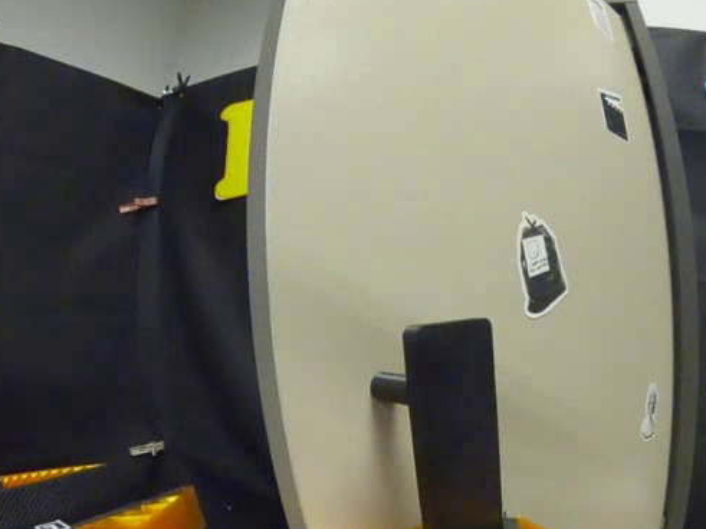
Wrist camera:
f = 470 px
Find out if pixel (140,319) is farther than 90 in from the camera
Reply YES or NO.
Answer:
NO
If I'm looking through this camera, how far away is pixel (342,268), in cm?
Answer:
13.7 cm
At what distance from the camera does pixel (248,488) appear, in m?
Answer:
0.970 m
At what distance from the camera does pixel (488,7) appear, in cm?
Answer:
20.5 cm
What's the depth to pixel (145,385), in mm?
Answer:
986 mm
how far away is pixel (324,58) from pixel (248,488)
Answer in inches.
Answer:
43.1 in
